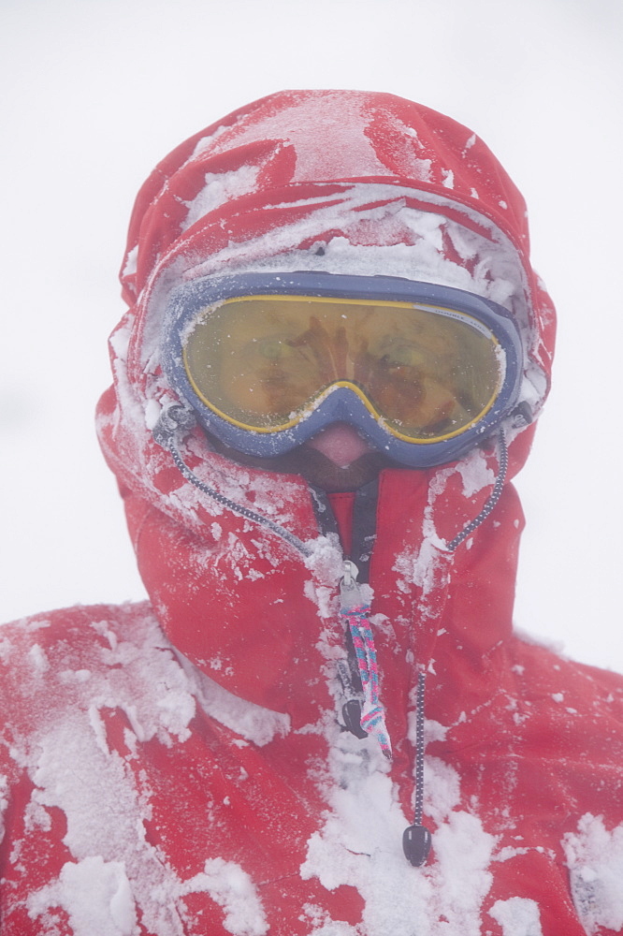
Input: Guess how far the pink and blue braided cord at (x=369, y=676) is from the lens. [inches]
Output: 12.4
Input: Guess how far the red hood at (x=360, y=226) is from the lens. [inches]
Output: 13.1
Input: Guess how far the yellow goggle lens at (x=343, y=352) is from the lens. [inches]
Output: 13.9
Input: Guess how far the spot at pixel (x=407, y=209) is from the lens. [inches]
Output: 13.2
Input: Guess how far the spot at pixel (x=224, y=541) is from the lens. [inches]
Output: 12.7
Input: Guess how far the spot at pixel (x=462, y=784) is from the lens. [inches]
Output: 12.4
